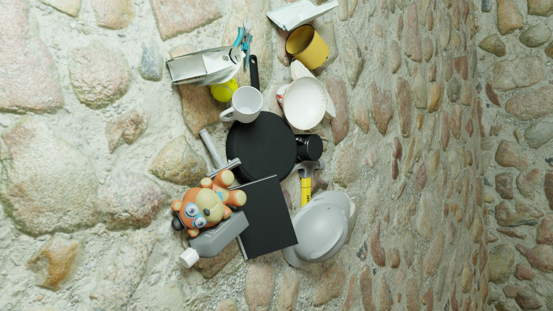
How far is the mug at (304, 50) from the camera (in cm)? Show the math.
Edge pixels: (293, 30), (321, 65)
Physical size ≈ 13.3 cm
Apparent size = √((321 − 293)² + (65 − 30)²) = 45 px
Focal length ≈ 400 px
Depth = focal length × physical size ÷ apparent size = 400 × 13.3 ÷ 45 = 118.2 cm
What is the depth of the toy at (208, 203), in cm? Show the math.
Edge pixels: (175, 229), (241, 190)
Physical size ≈ 17.6 cm
Apparent size = √((241 − 175)² + (229 − 190)²) = 77 px
Depth = focal length × physical size ÷ apparent size = 400 × 17.6 ÷ 77 = 91.4 cm
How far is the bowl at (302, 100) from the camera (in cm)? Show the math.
Edge pixels: (304, 76), (304, 130)
Physical size ≈ 14.5 cm
Apparent size = 130 − 76 = 54 px
Depth = focal length × physical size ÷ apparent size = 400 × 14.5 ÷ 54 = 107.4 cm
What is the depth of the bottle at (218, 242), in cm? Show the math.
Edge pixels: (179, 259), (247, 220)
Physical size ≈ 18.5 cm
Apparent size = √((247 − 179)² + (259 − 220)²) = 78 px
Depth = focal length × physical size ÷ apparent size = 400 × 18.5 ÷ 78 = 94.9 cm
